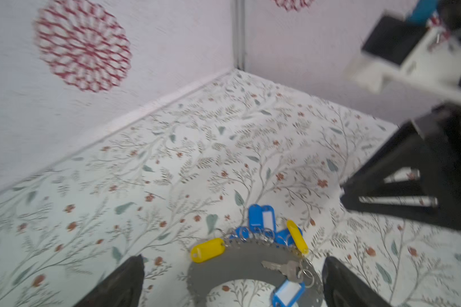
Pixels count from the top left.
Which direction, left or right, would the blue key tag seen at (290, 291) need to go to end up on the other side of the yellow key tag seen at (211, 248) as seen by the camera? -> left
If the yellow key tag seen at (211, 248) and the silver key seen at (290, 268) were both pushed rightward across the camera's view, which of the silver key seen at (290, 268) or the yellow key tag seen at (211, 248) would be in the lead? -> the silver key
